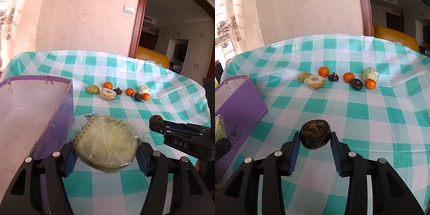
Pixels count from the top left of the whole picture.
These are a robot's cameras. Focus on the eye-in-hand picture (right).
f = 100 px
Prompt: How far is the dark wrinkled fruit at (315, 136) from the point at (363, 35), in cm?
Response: About 82.5 centimetres.

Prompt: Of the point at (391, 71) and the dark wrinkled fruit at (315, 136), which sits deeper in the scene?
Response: The point at (391, 71).

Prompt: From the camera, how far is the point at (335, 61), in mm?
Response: About 401 millimetres.

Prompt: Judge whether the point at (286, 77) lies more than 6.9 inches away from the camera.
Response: Yes.

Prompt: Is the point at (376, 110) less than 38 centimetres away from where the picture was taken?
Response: Yes.

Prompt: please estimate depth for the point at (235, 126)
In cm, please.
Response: About 16.9 centimetres.

